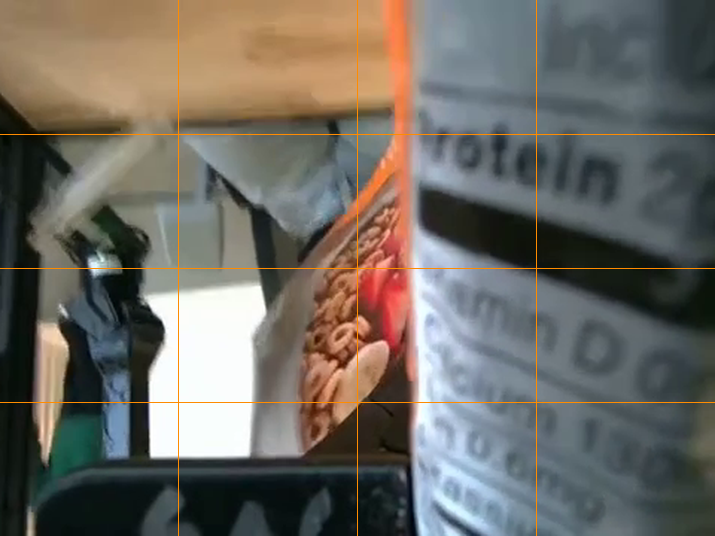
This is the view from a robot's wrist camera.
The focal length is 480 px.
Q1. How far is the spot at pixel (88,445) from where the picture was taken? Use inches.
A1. 23.7 inches

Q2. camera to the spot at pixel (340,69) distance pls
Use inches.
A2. 16.0 inches

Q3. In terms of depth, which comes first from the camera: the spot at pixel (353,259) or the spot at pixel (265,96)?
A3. The spot at pixel (353,259)

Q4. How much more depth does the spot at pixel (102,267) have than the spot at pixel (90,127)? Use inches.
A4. 7.0 inches

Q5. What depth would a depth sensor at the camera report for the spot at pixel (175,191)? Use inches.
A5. 22.3 inches

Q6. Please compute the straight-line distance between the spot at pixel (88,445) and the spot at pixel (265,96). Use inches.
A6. 18.5 inches

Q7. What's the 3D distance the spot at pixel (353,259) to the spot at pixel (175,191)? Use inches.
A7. 18.9 inches

